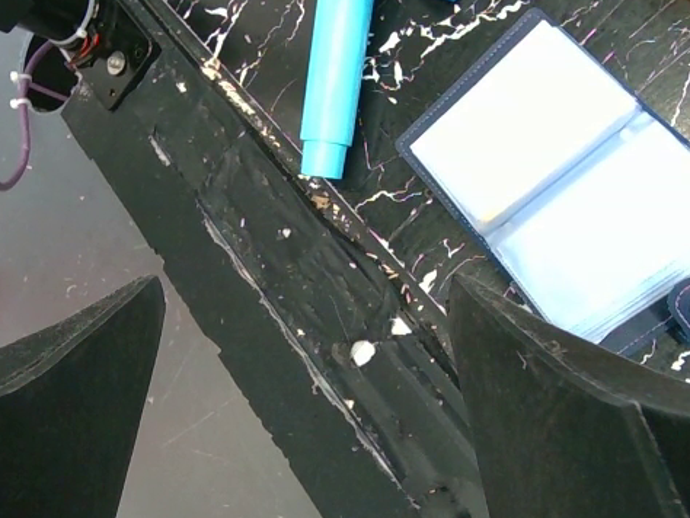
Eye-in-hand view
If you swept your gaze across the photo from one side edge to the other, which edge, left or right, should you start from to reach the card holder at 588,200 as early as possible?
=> Right
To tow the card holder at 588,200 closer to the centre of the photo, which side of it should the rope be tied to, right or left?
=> Left
